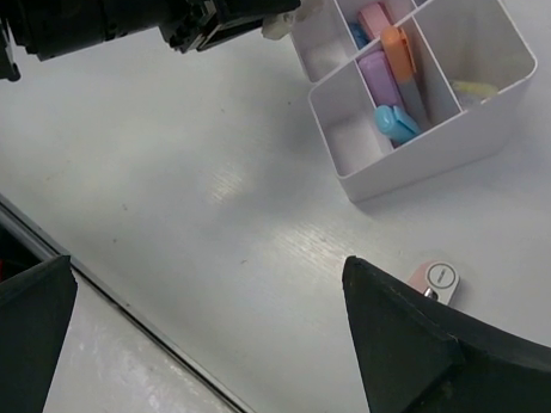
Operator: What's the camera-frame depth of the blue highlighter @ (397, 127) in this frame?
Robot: Around 34.5 centimetres.
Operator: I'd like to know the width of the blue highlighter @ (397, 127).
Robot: I'd put it at 2.2 centimetres.
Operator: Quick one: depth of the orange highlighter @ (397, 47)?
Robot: The orange highlighter @ (397, 47) sits about 35.9 centimetres away.
